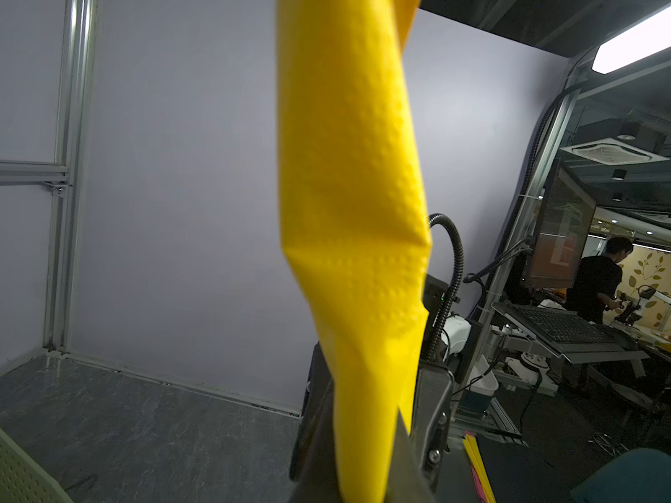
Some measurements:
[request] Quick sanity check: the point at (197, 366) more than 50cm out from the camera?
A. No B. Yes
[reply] B
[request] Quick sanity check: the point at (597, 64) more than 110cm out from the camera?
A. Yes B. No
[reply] B
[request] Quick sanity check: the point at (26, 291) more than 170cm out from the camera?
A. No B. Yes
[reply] A
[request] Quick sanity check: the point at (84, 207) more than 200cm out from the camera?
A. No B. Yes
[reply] A
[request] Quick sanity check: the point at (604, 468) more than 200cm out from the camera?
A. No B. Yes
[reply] A
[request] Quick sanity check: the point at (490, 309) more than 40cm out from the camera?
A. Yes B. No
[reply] A
